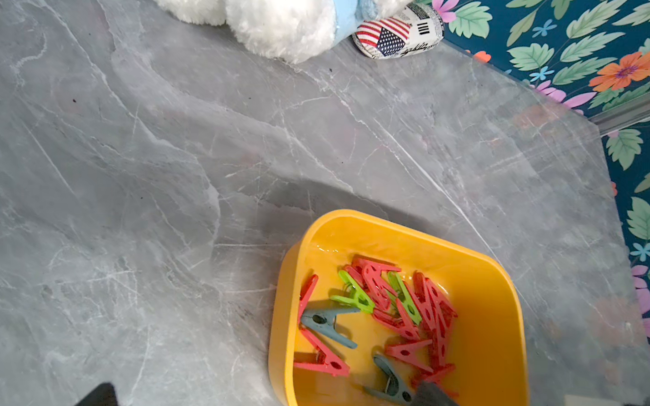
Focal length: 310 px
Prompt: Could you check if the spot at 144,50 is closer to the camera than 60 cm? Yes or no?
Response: Yes.

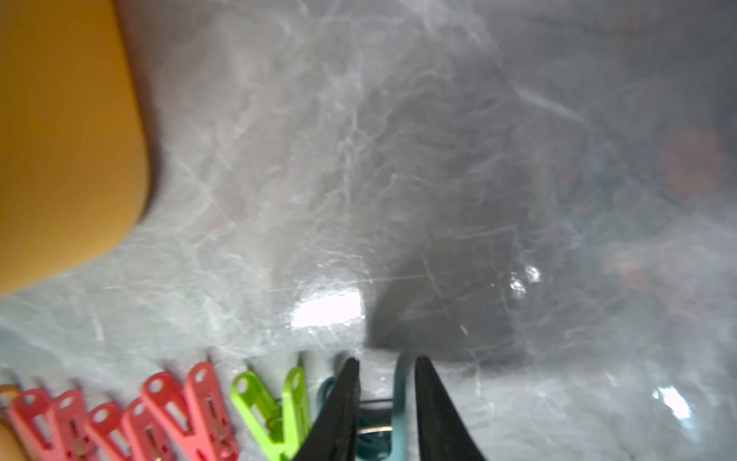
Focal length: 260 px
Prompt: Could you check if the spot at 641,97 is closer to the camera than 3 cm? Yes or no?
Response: No.

